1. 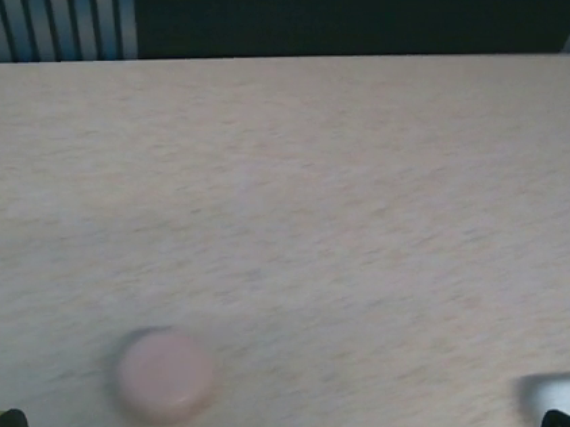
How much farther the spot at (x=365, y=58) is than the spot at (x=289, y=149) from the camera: 127mm.
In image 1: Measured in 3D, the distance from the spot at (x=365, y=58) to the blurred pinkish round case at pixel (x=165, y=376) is 415mm.
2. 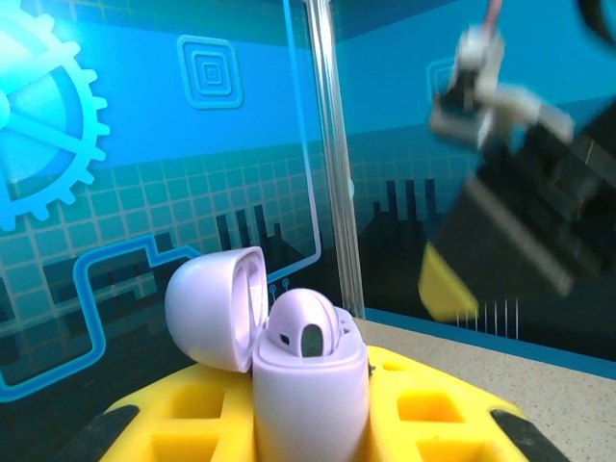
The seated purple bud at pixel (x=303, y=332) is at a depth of 61mm.
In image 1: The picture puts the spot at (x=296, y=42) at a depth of 541mm.
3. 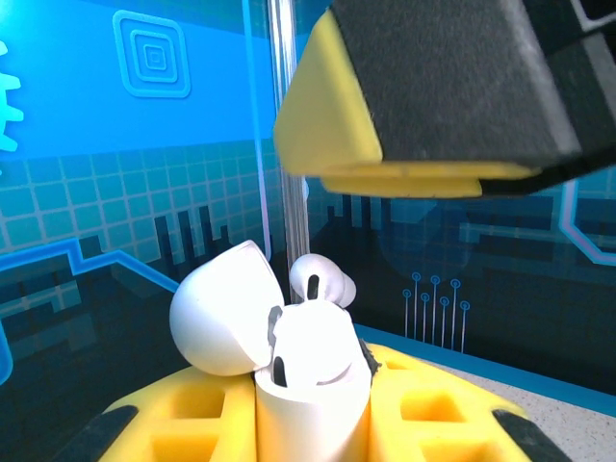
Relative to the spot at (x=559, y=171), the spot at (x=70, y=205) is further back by 373mm.
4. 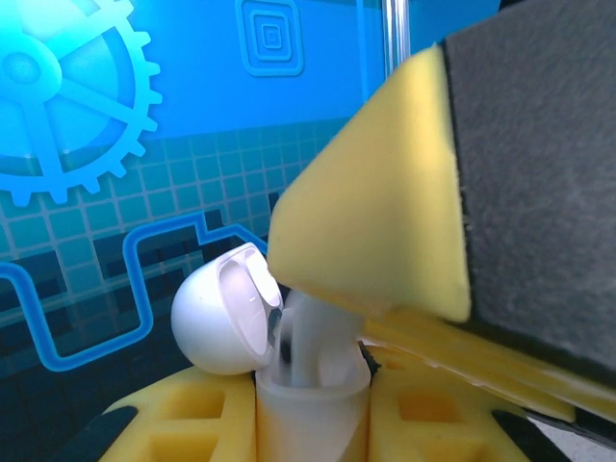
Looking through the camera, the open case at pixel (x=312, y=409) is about 60mm away.
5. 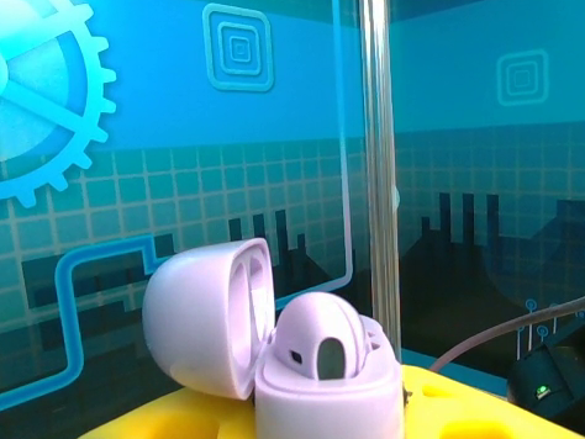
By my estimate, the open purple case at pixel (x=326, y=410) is 57mm from the camera.
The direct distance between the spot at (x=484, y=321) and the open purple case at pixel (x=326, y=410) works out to 807mm.
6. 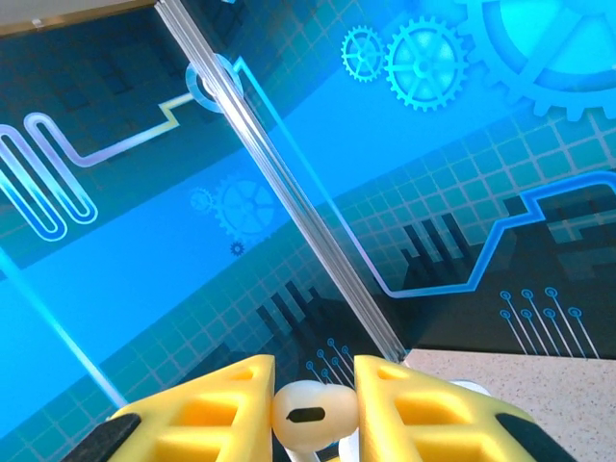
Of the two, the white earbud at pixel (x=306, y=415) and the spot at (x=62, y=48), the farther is the spot at (x=62, y=48).
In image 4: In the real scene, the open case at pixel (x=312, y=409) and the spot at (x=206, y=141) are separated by 520mm, point to point.
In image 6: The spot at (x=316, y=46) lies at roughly 634mm from the camera.
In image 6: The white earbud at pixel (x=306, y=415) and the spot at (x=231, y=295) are 697mm apart.
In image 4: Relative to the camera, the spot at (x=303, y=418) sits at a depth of 60mm.
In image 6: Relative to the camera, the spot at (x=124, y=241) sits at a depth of 666mm.
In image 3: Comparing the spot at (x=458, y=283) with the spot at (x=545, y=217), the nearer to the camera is the spot at (x=545, y=217).
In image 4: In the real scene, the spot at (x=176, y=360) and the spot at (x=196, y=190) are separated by 251mm, point to point.
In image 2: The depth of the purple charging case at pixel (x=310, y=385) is 55mm.
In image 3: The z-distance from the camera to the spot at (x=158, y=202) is 590mm.
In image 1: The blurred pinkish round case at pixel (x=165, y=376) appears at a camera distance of 259mm.
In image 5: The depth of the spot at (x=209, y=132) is 666mm.
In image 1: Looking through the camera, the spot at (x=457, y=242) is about 385mm away.
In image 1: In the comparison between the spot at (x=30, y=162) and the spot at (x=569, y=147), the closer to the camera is the spot at (x=30, y=162).
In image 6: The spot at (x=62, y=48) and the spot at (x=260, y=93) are 363mm apart.
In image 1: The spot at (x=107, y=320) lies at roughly 299mm from the camera.
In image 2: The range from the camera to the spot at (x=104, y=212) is 520mm.
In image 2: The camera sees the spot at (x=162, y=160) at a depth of 579mm.
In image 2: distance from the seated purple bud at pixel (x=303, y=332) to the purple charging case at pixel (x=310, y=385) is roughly 9mm
